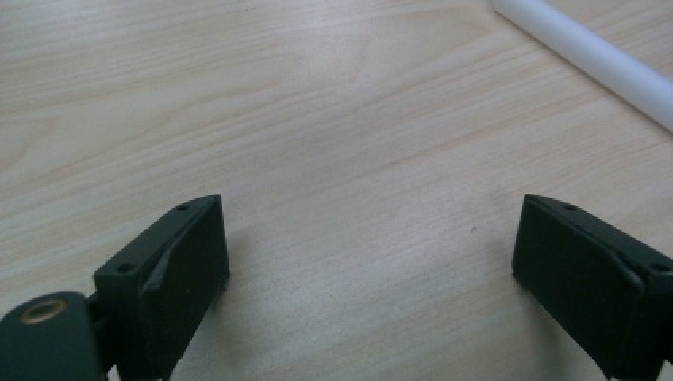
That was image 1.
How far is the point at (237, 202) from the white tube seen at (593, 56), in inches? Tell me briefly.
Roughly 6.1 in in a straight line.
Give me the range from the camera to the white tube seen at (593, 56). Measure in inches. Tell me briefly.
Estimated at 5.6 in.
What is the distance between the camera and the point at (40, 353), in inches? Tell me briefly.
Somewhere near 1.9 in.
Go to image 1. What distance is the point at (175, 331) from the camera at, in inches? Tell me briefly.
Roughly 2.6 in from the viewpoint.
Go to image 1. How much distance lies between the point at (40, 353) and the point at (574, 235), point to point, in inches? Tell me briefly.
Straight line: 3.8 in.
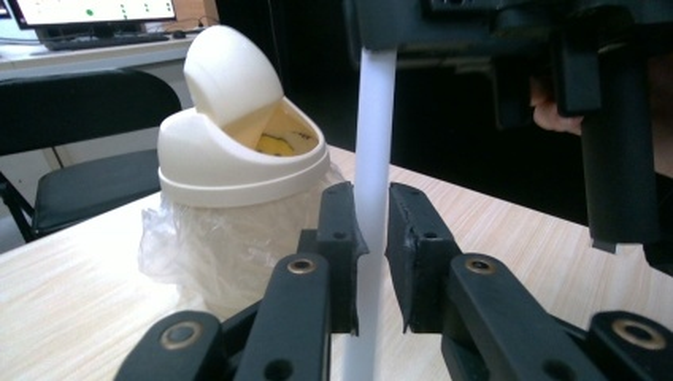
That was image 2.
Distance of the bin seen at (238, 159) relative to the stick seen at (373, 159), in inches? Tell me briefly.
Roughly 5.3 in in a straight line.
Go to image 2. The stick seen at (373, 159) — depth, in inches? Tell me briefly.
The depth is 4.4 in.
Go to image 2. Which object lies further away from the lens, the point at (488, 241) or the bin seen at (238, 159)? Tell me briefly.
The point at (488, 241).
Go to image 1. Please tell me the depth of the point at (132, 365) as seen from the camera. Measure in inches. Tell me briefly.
Around 2.4 in.
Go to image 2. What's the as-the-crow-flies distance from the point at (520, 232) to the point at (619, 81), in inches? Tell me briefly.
roughly 11.7 in
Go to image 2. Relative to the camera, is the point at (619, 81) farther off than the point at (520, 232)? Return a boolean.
False
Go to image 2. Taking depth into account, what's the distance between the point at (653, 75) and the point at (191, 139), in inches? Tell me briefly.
About 9.7 in.
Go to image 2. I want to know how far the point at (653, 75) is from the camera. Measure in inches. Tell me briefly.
Maybe 5.9 in.
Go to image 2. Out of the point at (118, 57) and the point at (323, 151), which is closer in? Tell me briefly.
I'd say the point at (323, 151).
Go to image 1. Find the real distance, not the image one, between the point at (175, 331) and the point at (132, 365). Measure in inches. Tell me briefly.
Roughly 0.3 in in a straight line.
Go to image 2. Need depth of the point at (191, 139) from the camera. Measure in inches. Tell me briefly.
Looks like 8.9 in.
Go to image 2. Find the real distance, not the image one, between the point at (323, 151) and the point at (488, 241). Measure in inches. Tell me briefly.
Approximately 9.2 in.
